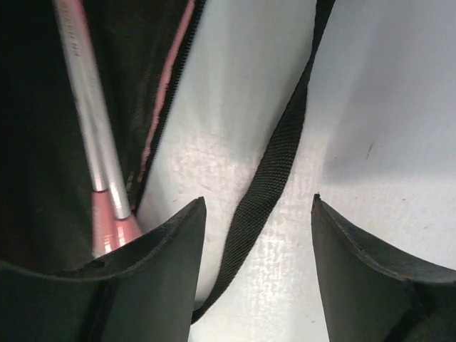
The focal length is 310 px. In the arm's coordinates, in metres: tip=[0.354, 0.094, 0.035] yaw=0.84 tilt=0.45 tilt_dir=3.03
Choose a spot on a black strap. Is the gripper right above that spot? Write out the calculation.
Black strap: at (259, 199)
Going straight down, the gripper lands at: (268, 183)
Gap right in the image ≈ -0.004 m
Gap up in the image ≈ -0.012 m
Image right, in the arm's axes = (cos(yaw), sin(yaw)) = (cos(0.84), sin(0.84)) = (0.667, 0.745)
Image up, in the arm's axes = (-sin(yaw), cos(yaw)) = (-0.745, 0.667)
Move = gap right × image right + gap up × image up = -0.004 × (0.667, 0.745) + (-0.012) × (-0.745, 0.667) = (0.006, -0.011) m
New position = tip + move = (0.354, 0.094) + (0.006, -0.011) = (0.360, 0.083) m
Distance to move = √(0.006² + (-0.011)²) = 0.013 m
Lined up (within 0.02 m)? 0.013 < 0.02, so yes
